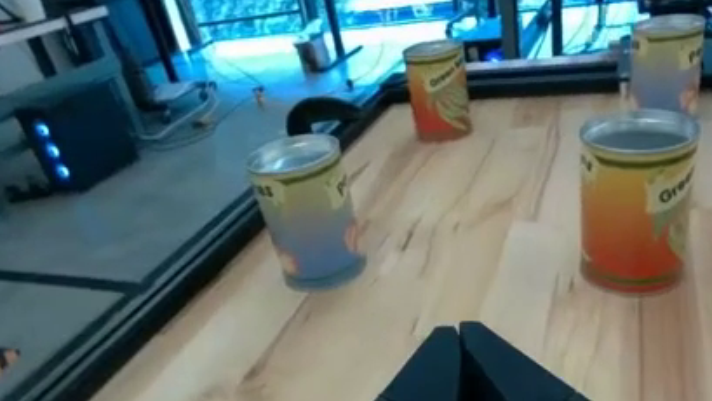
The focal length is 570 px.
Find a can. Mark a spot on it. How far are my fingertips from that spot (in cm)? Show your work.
Where the fingertips would meet: at (454, 348), depth ≈ 11.0 cm
Can: at (638, 142), depth ≈ 32.1 cm
Forward = object depth − fingertip depth = 32.1 − 11.0 = 21.1 cm
Right of the fingertips ≈ 12.5 cm
Down from the fingertips ≈ -8.0 cm
Straight-line distance = √(forward² + right² + down²) = √(21.1² + 12.5² + (-8.0)²) = 25.8 cm
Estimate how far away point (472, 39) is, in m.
2.630
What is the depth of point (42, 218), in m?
2.807
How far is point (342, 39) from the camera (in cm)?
442.4
